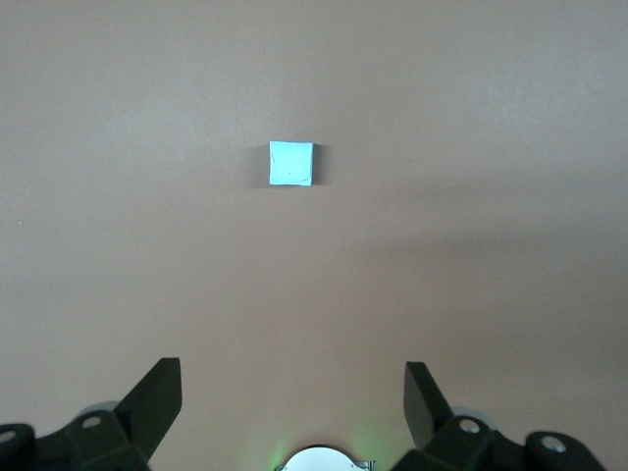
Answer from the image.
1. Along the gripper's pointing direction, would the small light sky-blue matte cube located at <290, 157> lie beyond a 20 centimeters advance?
Yes
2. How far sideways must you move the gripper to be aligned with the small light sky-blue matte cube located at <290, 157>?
27 millimeters left
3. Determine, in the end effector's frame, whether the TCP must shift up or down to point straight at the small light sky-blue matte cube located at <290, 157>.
Up
